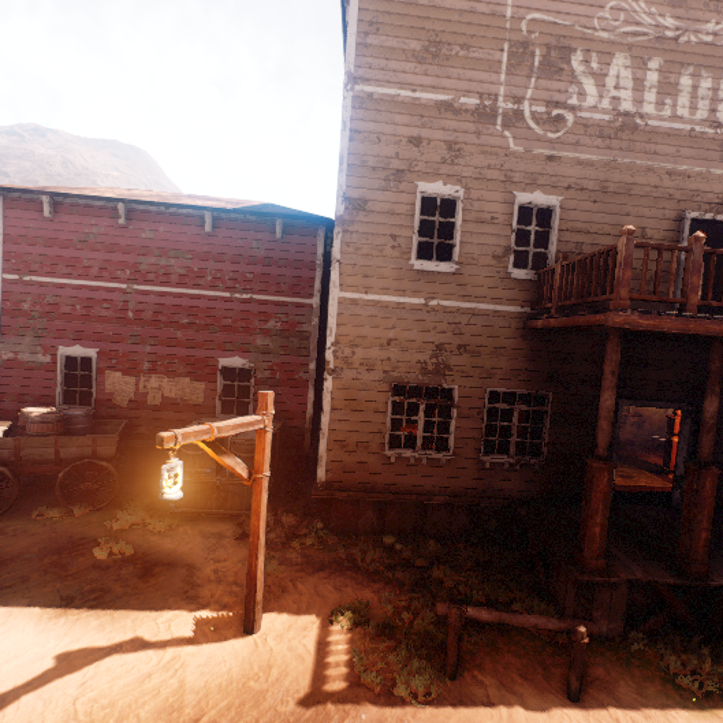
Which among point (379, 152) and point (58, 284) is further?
point (58, 284)

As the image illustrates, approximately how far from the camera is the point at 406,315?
8835 millimetres

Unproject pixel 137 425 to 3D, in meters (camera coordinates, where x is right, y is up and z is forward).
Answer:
(-5.83, -1.69, 11.92)

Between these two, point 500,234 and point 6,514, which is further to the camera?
point 6,514

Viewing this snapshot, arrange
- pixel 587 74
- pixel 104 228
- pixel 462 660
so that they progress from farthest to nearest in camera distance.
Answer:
pixel 104 228
pixel 587 74
pixel 462 660

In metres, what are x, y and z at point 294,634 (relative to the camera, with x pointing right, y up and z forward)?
(-0.92, -3.85, 6.21)

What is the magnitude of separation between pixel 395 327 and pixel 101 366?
26.3 feet

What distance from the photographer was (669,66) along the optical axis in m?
8.53

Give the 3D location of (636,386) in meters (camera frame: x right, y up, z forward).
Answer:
(5.88, -0.53, 8.93)

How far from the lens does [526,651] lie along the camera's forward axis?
5.98 meters

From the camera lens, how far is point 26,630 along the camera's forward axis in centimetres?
612

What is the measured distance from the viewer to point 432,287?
8.80 m

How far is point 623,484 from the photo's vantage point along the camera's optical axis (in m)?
10.5

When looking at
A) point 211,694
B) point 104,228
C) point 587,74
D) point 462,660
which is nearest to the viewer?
point 211,694

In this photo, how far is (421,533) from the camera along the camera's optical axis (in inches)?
360

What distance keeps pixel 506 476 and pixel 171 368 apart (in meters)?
8.77

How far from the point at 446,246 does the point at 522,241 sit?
11.4 m

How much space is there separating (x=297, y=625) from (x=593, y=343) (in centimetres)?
758

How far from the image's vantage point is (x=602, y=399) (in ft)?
20.6

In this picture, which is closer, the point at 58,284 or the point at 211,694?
the point at 211,694

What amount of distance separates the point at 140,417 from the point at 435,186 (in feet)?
30.7

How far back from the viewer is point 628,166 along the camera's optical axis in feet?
28.4

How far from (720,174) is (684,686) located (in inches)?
370
